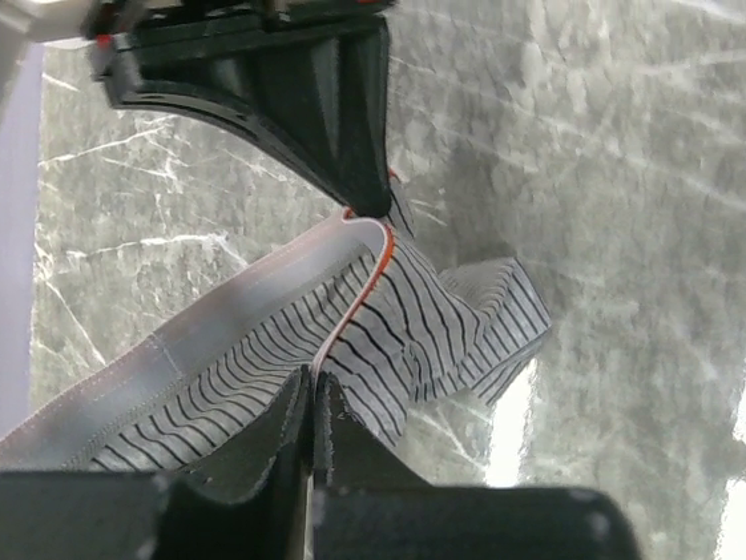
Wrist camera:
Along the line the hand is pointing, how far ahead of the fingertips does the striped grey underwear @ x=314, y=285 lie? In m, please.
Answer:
approximately 0.086 m
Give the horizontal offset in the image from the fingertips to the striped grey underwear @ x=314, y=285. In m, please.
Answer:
left: 0.006 m
